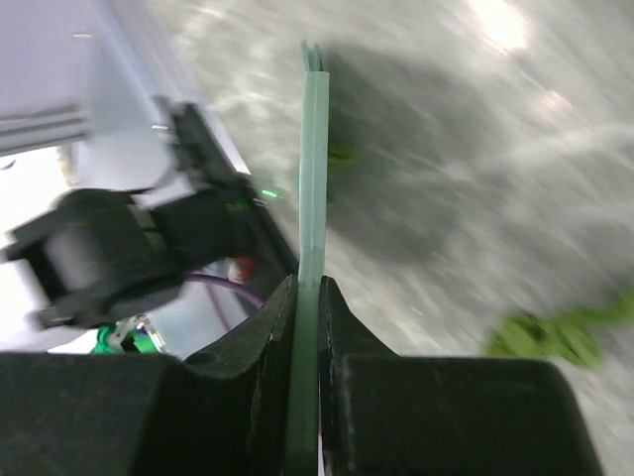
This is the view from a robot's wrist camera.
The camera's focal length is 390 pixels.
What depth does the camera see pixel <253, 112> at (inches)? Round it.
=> 10in.
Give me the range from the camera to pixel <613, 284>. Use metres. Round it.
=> 0.15m.
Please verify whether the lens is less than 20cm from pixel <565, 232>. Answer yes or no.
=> Yes.
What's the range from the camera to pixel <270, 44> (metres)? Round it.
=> 0.23m.
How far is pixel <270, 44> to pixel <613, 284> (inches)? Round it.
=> 8in.
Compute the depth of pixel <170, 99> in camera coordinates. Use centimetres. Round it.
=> 33cm.
